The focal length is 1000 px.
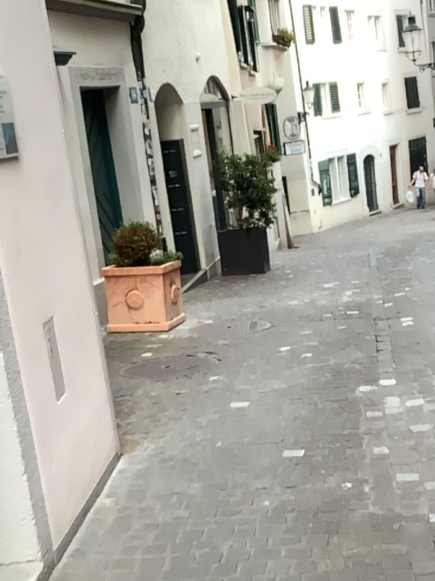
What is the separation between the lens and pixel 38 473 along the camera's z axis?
11.5 ft

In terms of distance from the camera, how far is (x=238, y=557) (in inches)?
137

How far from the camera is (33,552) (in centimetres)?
338

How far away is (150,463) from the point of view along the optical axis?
4.63 meters

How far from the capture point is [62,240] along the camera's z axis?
4235 millimetres

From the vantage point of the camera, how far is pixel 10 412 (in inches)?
134

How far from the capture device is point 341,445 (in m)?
4.62

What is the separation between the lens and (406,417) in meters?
4.91

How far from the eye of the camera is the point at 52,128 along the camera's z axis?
411 centimetres
